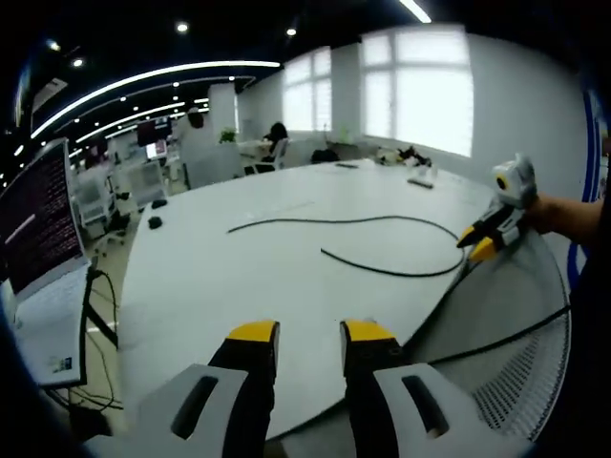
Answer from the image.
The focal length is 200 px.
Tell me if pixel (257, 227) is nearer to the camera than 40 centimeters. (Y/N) N
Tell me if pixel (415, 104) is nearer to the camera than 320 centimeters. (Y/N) Y
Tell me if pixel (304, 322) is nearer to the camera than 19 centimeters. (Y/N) N
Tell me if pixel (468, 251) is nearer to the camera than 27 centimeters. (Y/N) N
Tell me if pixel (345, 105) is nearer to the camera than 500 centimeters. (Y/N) Y
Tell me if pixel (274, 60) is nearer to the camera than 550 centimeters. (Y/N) Y
